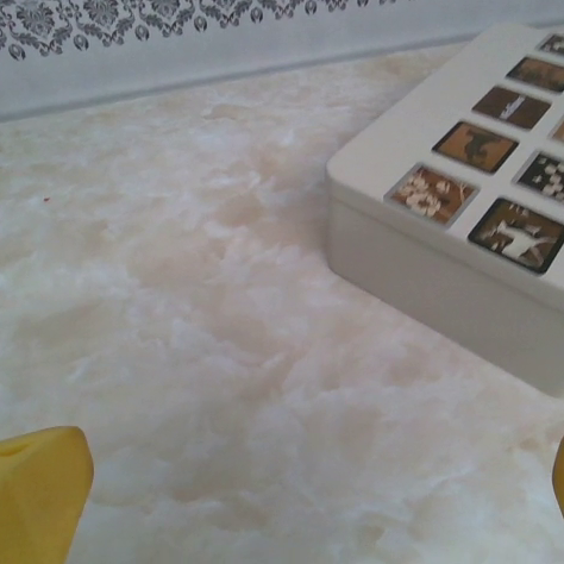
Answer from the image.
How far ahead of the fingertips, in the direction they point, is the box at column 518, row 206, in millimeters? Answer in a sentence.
Counting only the direction the gripper points, the box at column 518, row 206 is ahead of the jaw tips by 165 millimeters.
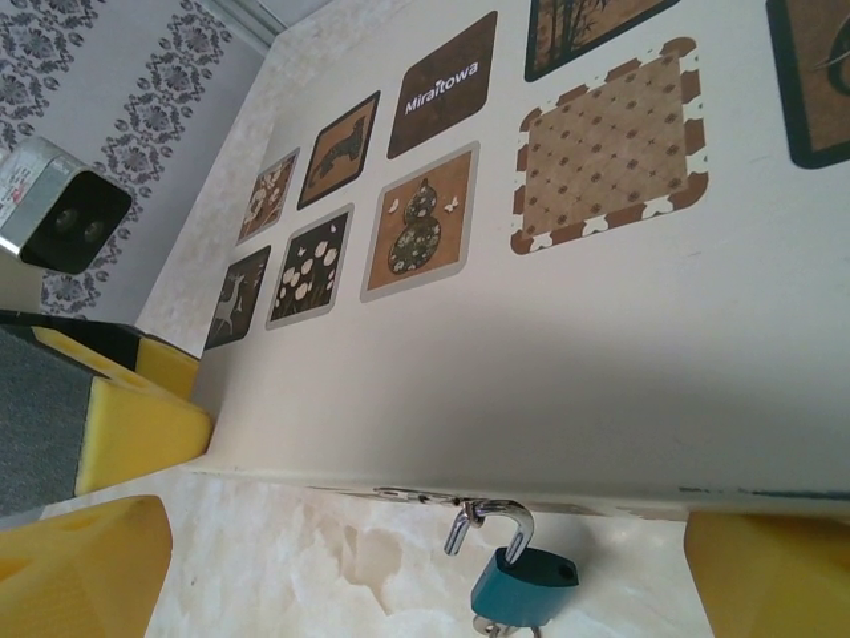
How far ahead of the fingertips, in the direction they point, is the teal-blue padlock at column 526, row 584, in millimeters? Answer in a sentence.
Counting only the direction the gripper points, the teal-blue padlock at column 526, row 584 is ahead of the jaw tips by 29 millimeters.
